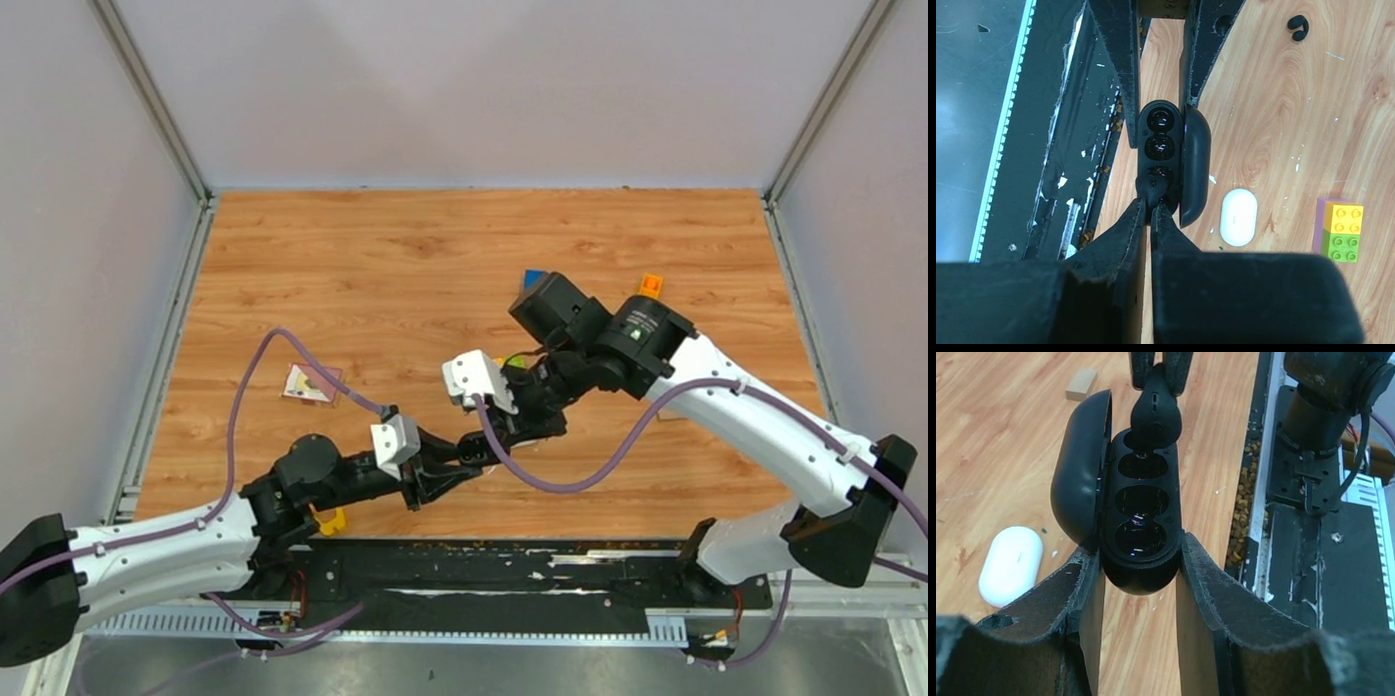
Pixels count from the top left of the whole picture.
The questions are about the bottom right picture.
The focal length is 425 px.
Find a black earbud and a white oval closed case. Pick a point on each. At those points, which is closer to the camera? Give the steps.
Black earbud: pixel (1156, 415), depth ≈ 12.4 cm
White oval closed case: pixel (1010, 563), depth ≈ 31.0 cm
Comparison: 12.4 < 31.0
Closer to the camera: black earbud
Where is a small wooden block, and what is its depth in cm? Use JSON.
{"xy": [1082, 382], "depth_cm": 49.1}
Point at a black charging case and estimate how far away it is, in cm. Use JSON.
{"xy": [1144, 509], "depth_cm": 13.5}
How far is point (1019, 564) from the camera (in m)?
0.310
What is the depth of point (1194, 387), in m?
0.525
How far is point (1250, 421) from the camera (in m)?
0.493
